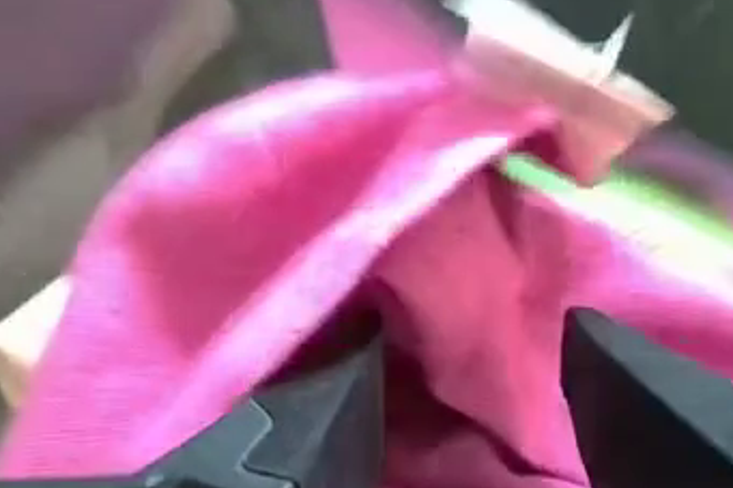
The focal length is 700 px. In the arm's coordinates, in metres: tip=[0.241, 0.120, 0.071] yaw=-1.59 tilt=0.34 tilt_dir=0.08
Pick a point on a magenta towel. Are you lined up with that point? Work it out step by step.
Magenta towel: pixel (321, 205)
Going straight down, the gripper lands at: (482, 333)
Error right in the image ≈ -0.025 m
Error up in the image ≈ 0.021 m
Image right, in the arm's axes = (cos(yaw), sin(yaw)) = (cos(-1.59), sin(-1.59)) = (-0.019, -1.000)
Image up, in the arm's axes = (-sin(yaw), cos(yaw)) = (1.000, -0.019)
Move = error right × image right + error up × image up = -0.025 × (-0.019, -1.000) + 0.021 × (1.000, -0.019) = (0.021, 0.025) m
Goal = tip + move = (0.241, 0.120) + (0.021, 0.025) = (0.262, 0.145) m
Length of the move = √(0.021² + 0.025²) = 0.033 m
Lined up (within 0.02 m)? 0.033 ≥ 0.02, so no
